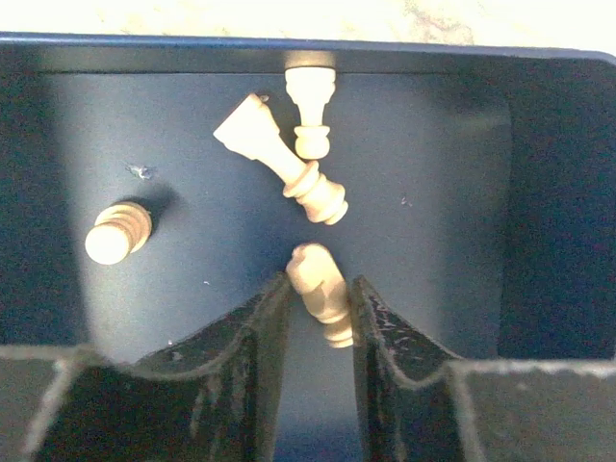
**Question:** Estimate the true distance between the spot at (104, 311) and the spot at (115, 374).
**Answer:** Estimated: 11.5 cm.

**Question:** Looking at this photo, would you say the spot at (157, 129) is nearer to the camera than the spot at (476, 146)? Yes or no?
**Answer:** yes

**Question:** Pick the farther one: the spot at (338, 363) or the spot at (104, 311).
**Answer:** The spot at (338, 363), by depth.

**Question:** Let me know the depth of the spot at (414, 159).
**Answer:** The depth is 15.2 cm.

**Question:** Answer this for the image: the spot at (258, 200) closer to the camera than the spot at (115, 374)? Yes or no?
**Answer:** no

